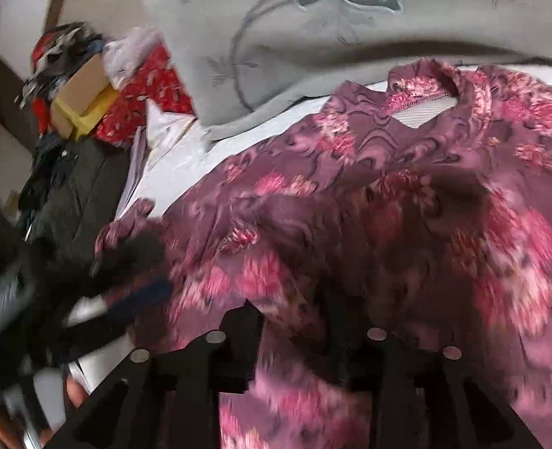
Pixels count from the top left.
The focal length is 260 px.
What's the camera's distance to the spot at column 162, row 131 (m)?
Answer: roughly 0.532 meters
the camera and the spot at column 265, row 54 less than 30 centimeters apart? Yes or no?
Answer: yes
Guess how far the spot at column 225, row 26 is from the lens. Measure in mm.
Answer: roughly 192 millimeters
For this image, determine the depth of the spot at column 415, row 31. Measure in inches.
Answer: roughly 5.2 inches
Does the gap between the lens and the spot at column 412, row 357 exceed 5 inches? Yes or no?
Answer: no
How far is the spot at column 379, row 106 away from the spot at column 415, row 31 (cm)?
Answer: roughly 7.4 centimeters
